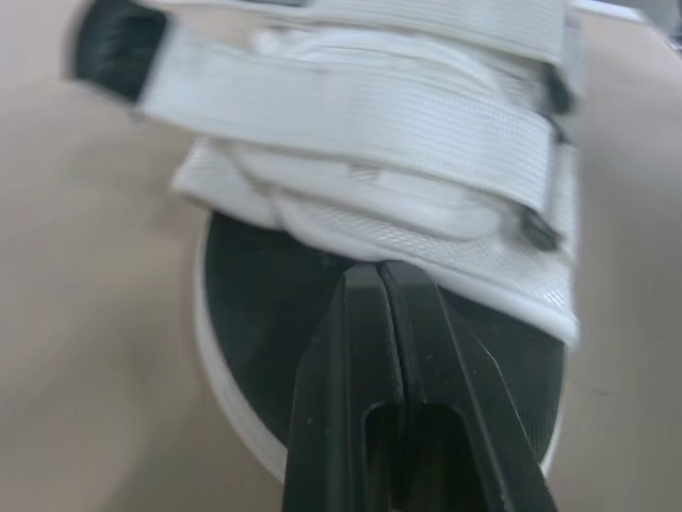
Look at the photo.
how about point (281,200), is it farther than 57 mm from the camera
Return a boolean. True
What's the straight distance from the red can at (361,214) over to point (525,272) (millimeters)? No red can in this image.
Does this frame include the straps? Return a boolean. True
